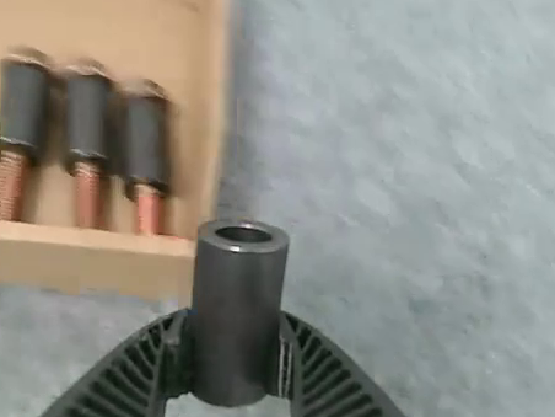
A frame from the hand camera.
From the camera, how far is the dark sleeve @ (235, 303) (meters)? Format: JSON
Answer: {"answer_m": 0.110}
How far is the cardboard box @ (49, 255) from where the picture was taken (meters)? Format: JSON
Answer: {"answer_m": 0.165}
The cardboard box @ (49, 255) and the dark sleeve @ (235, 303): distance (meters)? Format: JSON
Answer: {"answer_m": 0.081}
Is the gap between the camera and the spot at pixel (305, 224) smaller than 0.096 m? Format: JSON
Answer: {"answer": false}
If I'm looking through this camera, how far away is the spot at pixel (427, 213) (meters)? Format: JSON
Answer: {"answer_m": 0.245}
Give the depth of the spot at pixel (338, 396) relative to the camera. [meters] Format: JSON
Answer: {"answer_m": 0.098}
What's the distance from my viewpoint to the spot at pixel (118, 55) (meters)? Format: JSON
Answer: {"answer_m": 0.256}
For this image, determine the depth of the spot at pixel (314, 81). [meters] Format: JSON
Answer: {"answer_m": 0.275}
